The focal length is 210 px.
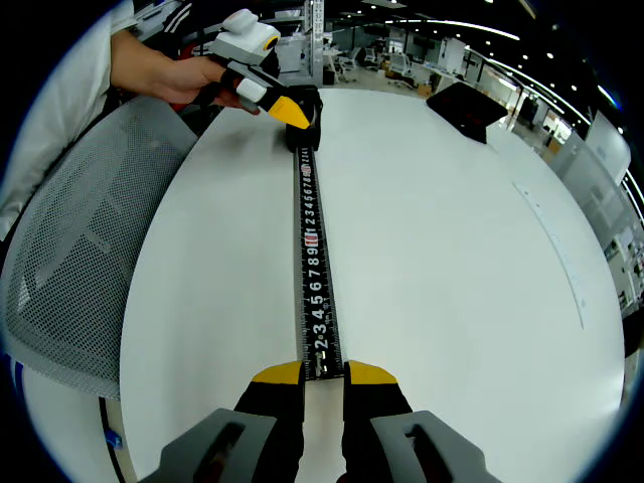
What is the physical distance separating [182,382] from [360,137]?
1.210 ft

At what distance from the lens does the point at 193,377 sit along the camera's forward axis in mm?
117

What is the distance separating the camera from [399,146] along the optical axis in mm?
282

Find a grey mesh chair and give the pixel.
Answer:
[70, 243]

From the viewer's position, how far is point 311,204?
197mm

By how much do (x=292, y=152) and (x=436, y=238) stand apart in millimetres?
209

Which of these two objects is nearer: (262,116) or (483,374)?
(483,374)

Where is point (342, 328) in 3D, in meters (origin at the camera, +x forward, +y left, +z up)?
(0.145, -0.012, -0.052)

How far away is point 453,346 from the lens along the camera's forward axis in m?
0.137

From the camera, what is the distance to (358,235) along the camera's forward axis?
0.189 metres

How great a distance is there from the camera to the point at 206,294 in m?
0.153

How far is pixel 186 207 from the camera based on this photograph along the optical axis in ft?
0.669

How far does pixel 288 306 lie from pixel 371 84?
4.104 m

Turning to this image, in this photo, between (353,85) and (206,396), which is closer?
(206,396)

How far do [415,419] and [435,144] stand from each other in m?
0.390

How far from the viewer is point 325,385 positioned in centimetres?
12.3

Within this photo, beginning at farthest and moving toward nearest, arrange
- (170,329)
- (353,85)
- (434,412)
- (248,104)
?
(353,85)
(248,104)
(170,329)
(434,412)

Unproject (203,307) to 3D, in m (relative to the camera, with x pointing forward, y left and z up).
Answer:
(0.148, 0.098, -0.042)
